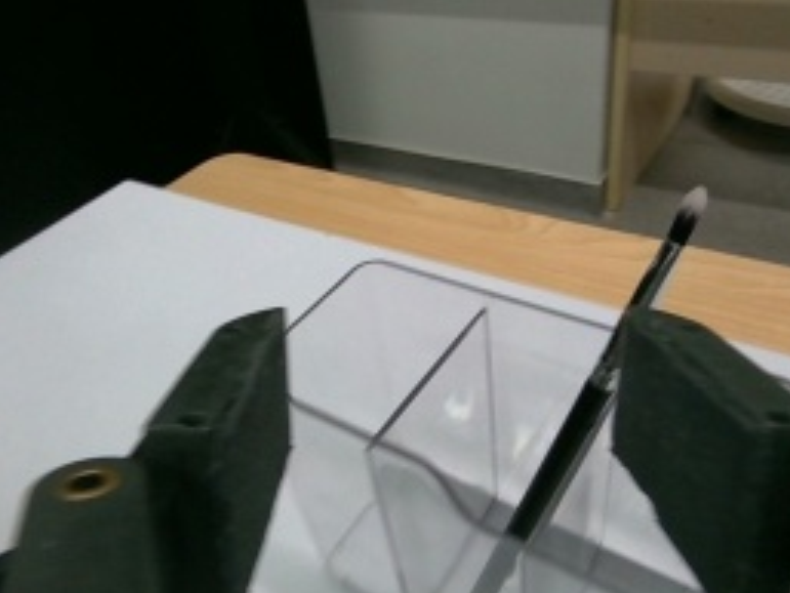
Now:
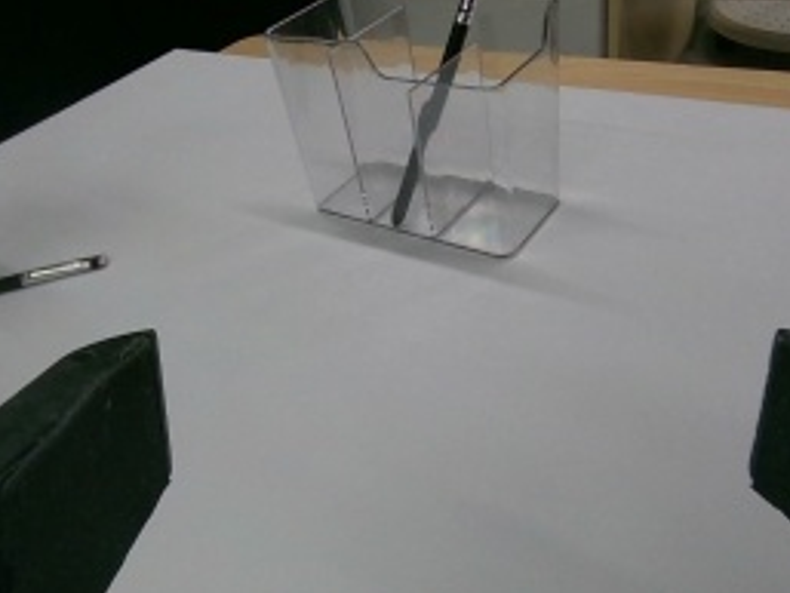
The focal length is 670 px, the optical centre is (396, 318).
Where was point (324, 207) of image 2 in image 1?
[333, 565]
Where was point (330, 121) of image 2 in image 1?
[359, 513]
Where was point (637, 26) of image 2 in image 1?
[637, 94]
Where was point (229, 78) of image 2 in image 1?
[192, 243]
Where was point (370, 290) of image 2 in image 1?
out of view
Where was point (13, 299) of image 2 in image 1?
out of view
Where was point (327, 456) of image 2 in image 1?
out of view
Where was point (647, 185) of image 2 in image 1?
out of view
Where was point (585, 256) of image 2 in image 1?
out of view
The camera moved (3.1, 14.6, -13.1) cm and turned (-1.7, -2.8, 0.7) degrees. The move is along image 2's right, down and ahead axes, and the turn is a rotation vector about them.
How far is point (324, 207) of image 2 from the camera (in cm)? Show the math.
In image 1: (333, 565)
Lens distortion: small
With the camera's turn undone = (333, 565) rotated by (1.7, 2.8, -0.7) degrees = (369, 542)
Parallax in y = 542 − 207 = 335 px
Pixels from centre = 542 − 318 = 224 px
Depth = (focal length × move down − pixels from centre × move ahead) ÷ parallax = (670 × 14.6 − 224 × (-13.1)) ÷ 335 = (9782 − (-2934.4)) ÷ 335 = 12716.4 ÷ 335 = 38.0 cm
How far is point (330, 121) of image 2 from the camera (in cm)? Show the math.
In image 1: (359, 513)
Lens distortion: small
With the camera's turn undone = (359, 513) rotated by (1.7, 2.8, -0.7) degrees = (394, 492)
Parallax in y = 492 − 121 = 371 px
Pixels from centre = 492 − 318 = 174 px
Depth = (focal length × move down − pixels from centre × move ahead) ÷ parallax = (670 × 14.6 − 174 × (-13.1)) ÷ 371 = (9782 − (-2279.4)) ÷ 371 = 12061.4 ÷ 371 = 32.5 cm
